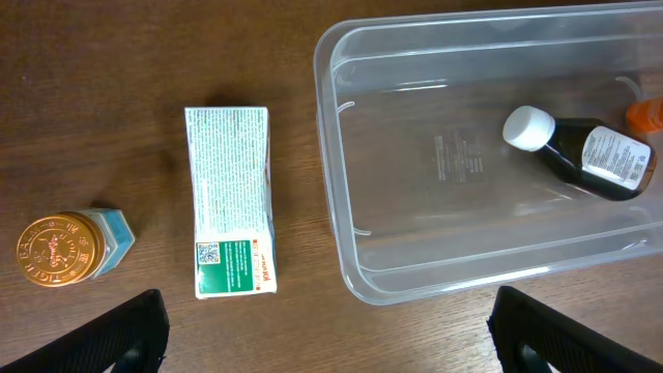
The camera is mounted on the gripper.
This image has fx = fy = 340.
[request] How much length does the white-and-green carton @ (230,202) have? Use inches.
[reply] It measures roughly 4.7 in.
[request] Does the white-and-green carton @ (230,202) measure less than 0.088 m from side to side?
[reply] yes
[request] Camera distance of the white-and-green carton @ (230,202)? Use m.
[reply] 0.209 m or so.
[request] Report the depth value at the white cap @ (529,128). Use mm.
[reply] About 243 mm from the camera.
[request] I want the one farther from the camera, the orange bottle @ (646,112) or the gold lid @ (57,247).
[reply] The orange bottle, it's more distant.
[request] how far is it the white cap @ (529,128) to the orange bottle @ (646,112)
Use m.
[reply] My estimate is 0.124 m.
